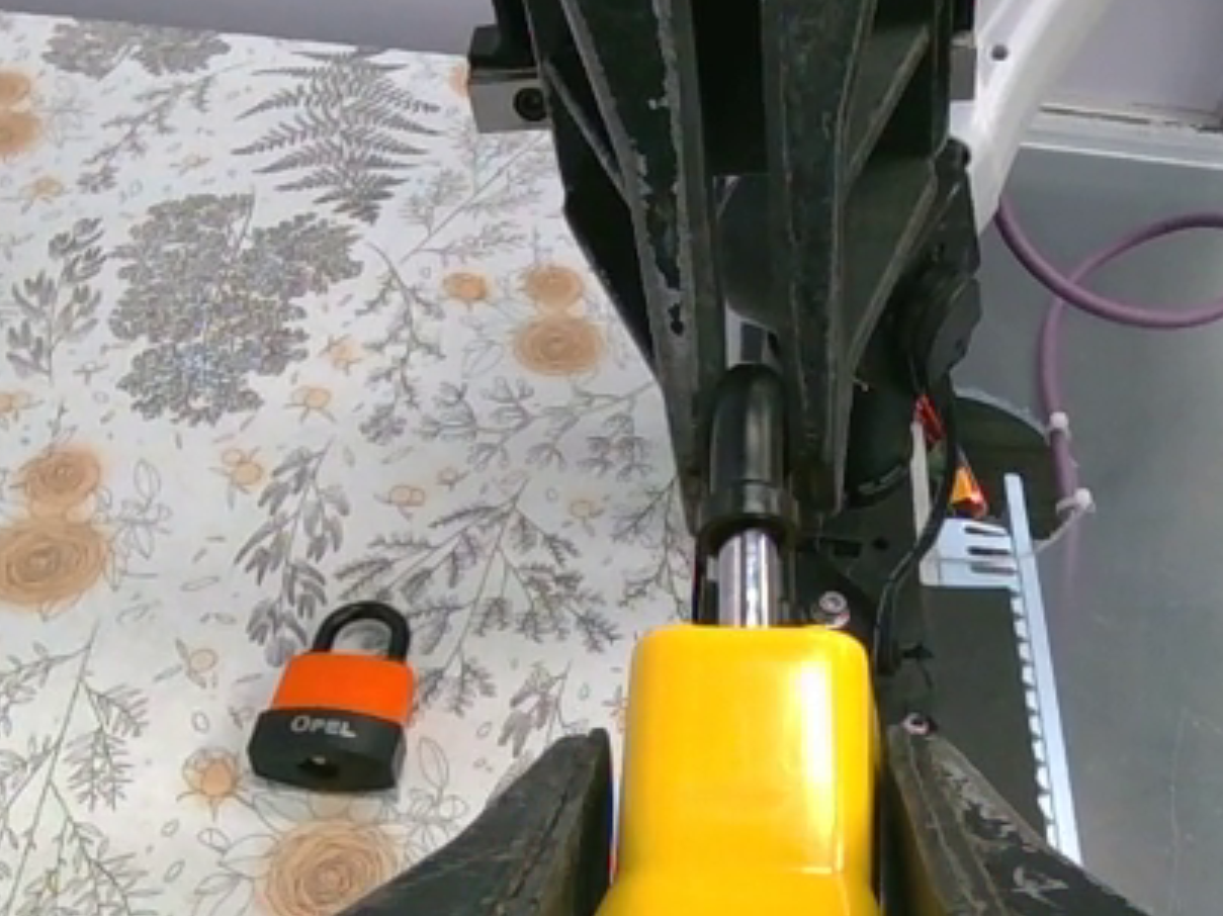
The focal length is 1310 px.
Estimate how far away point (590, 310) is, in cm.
58.6
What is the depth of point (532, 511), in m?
0.508
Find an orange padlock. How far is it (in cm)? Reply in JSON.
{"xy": [326, 741], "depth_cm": 40.7}
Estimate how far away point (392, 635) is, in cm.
45.2
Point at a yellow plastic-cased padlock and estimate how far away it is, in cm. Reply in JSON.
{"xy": [745, 823], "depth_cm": 11.2}
